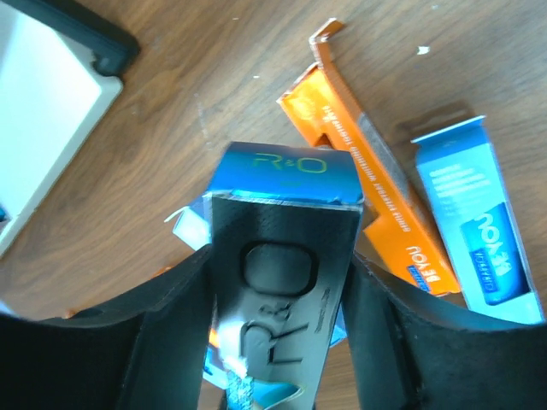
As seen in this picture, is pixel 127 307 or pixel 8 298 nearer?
pixel 127 307

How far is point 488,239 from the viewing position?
0.197 metres

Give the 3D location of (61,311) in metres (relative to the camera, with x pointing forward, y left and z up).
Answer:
(0.507, 0.333, -0.154)

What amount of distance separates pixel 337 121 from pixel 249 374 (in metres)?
0.132

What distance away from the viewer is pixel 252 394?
0.147 metres

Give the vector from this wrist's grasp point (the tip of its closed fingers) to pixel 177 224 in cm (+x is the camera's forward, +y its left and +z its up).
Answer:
(12.0, 8.1, 0.7)

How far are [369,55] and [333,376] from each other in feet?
0.988

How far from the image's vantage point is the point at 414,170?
21.8 cm

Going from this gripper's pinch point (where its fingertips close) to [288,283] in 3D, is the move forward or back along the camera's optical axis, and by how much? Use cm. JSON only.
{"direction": "back", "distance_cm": 3.5}

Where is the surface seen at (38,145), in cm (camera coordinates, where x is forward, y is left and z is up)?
(30.3, 22.0, 5.9)

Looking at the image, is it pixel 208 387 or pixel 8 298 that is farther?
pixel 8 298

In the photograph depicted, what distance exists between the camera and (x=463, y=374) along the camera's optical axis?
0.167 feet

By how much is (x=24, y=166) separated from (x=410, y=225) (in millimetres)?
356

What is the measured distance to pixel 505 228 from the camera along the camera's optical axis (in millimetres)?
196

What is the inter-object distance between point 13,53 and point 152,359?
0.306 meters

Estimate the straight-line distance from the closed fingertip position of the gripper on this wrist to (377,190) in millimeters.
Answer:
78

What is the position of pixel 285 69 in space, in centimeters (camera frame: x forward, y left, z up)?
(21.8, -0.4, 9.2)

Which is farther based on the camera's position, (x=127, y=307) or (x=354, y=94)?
(x=354, y=94)

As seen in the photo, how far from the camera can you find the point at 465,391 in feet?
0.166

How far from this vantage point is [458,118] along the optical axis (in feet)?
0.640

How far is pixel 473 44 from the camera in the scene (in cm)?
17.6

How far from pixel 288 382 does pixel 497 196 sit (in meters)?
0.142

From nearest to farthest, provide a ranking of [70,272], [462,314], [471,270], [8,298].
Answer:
[462,314] < [471,270] < [70,272] < [8,298]

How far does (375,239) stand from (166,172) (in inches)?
7.48

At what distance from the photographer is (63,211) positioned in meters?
0.383

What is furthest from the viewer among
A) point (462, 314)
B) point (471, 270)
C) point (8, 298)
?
point (8, 298)

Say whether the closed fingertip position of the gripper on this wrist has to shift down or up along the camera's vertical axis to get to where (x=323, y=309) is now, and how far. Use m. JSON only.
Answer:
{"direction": "down", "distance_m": 0.018}
